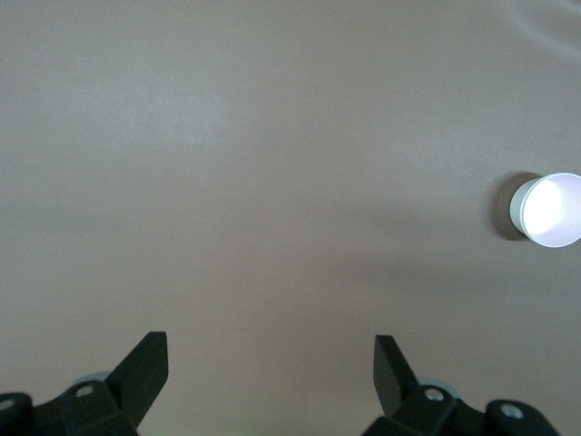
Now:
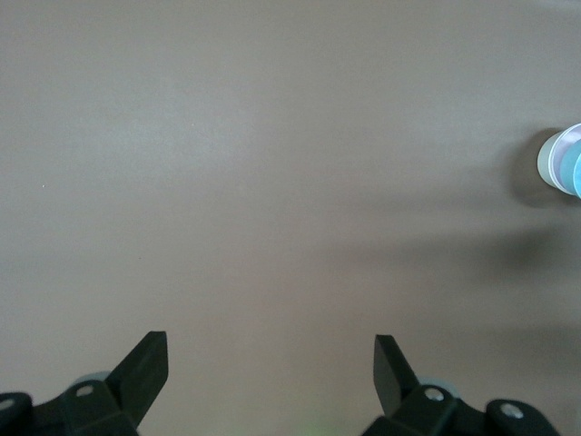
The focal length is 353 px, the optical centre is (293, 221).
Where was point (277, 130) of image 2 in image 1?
[250, 124]
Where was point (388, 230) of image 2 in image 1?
[349, 248]
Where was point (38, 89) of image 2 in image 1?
out of view
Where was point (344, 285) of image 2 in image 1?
[295, 298]
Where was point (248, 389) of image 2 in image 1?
[177, 391]
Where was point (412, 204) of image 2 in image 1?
[378, 226]
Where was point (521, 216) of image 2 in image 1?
[485, 256]
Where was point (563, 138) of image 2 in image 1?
[539, 185]
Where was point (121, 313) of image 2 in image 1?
[50, 291]
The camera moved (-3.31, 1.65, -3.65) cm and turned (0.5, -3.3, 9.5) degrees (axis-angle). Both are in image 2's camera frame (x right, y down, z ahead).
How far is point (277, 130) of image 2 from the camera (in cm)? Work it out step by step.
In image 1: (250, 124)
Lens distortion: small
Corrected for the turn = (250, 124) rotated by (-0.5, 3.3, -9.5) degrees = (255, 135)
Disparity in x = 255 - 277 = -22 px
Pixels from centre = 255 - 293 = -38 px
Depth = (focal length · move right - pixels from centre · move ahead) / disparity = (353 · (-3.31) - (-38) · (-3.65)) / (-22) = (-1168.43 - 138.7) / (-22) = -1307.13 / (-22) = 59.4 cm
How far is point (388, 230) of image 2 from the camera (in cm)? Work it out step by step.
In image 1: (349, 248)
Lens distortion: small
Corrected for the turn = (349, 248) rotated by (-0.5, 3.3, -9.5) degrees = (374, 240)
Disparity in x = 374 - 388 = -14 px
Pixels from centre = 374 - 293 = 81 px
Depth = (focal length · move right - pixels from centre · move ahead) / disparity = (353 · (-3.31) - 81 · (-3.65)) / (-14) = (-1168.43 - (-295.65)) / (-14) = -872.78 / (-14) = 62.3 cm
